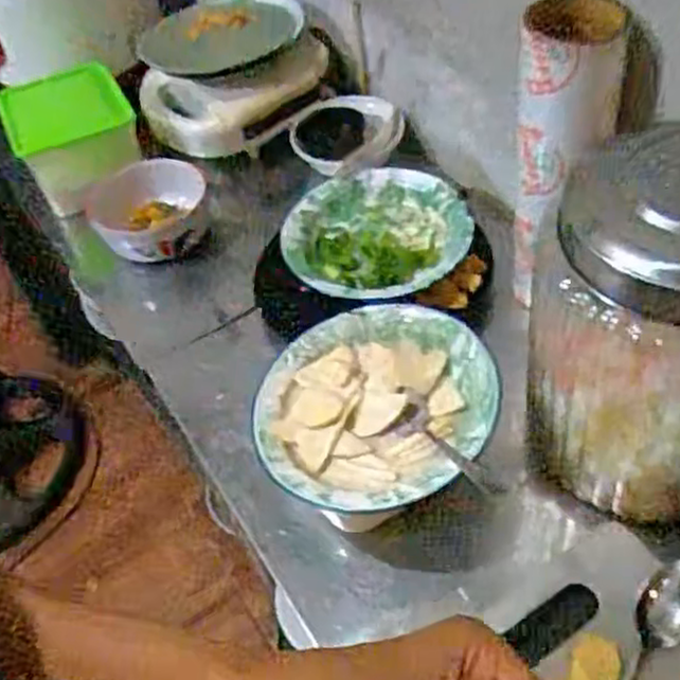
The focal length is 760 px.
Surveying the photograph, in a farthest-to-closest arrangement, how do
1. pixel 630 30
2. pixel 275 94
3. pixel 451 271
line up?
pixel 275 94 > pixel 451 271 > pixel 630 30

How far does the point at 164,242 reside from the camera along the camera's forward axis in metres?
0.960

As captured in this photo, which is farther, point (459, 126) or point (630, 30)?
point (459, 126)

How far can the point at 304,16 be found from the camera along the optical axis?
1.074 metres

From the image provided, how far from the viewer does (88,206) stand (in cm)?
103.3

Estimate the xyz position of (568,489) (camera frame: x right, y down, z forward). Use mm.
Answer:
(206, 135, 677)

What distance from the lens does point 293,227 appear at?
0.908 m

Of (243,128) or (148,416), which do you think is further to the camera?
(243,128)

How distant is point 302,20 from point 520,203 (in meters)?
0.517

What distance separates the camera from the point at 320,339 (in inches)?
29.19

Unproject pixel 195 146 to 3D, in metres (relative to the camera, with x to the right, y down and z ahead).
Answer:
(-0.198, -0.267, 1.062)

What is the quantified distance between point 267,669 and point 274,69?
3.071ft

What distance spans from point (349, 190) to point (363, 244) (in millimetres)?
94

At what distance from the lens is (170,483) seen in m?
0.904

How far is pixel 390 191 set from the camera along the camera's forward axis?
93.5cm

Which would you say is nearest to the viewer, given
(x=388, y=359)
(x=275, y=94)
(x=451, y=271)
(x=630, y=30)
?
(x=630, y=30)

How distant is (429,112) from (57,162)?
1.659 ft

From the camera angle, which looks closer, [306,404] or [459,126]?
[306,404]

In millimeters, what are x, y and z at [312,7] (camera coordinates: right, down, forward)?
(-37, -473, 1084)

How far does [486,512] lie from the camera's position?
2.392 feet

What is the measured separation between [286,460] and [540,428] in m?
0.226

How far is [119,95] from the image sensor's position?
1041 millimetres

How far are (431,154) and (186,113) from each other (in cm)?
34.1
